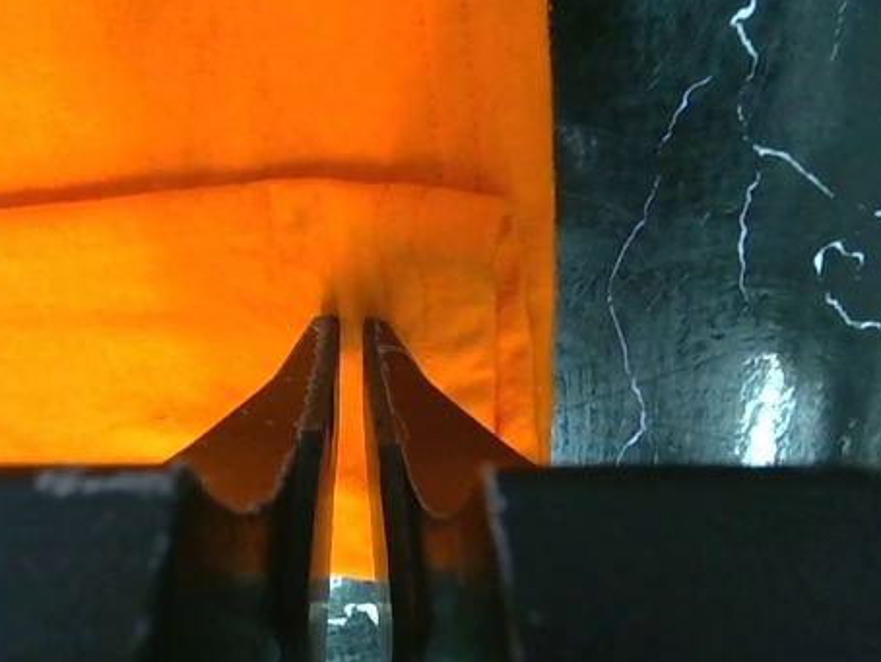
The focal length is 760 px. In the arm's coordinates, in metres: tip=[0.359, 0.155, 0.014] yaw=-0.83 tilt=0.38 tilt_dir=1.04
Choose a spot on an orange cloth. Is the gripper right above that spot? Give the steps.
Orange cloth: pixel (130, 70)
Going straight down, the gripper lands at: (348, 337)
Gap right in the picture ~ -0.036 m
Gap up in the picture ~ 0.052 m
Picture right, in the arm's axes = (cos(yaw), sin(yaw)) = (cos(-0.83), sin(-0.83)) = (0.675, -0.738)
Picture up, in the arm's axes = (-sin(yaw), cos(yaw)) = (0.738, 0.675)
Move = gap right * picture right + gap up * picture up = -0.036 * (0.675, -0.738) + 0.052 * (0.738, 0.675) = (0.014, 0.062) m
Goal = tip + move = (0.359, 0.155) + (0.014, 0.062) = (0.373, 0.217) m
Distance to move = sqrt(0.014**2 + 0.062**2) = 0.064 m
Lined up (within 0.02 m)? 0.064 >= 0.02, so no
